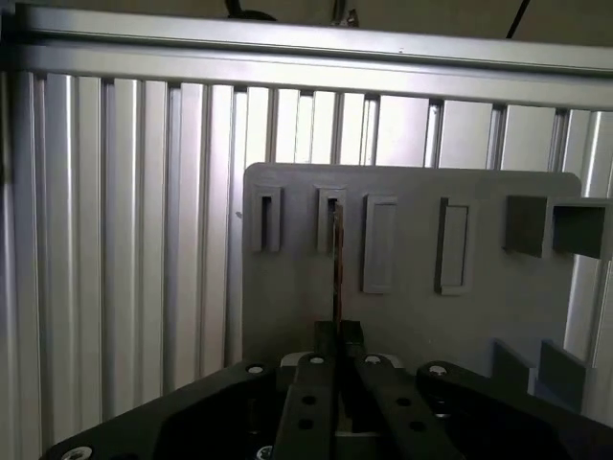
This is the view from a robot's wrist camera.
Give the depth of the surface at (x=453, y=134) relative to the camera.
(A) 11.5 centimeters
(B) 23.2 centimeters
(B)
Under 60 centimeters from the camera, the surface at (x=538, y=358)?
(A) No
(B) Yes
(B)
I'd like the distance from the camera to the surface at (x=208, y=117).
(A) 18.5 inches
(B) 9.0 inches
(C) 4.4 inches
(B)
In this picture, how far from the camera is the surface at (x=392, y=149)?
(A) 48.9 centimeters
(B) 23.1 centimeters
(B)
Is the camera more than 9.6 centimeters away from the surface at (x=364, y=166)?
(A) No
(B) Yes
(B)
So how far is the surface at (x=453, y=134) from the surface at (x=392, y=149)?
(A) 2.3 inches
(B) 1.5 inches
(B)
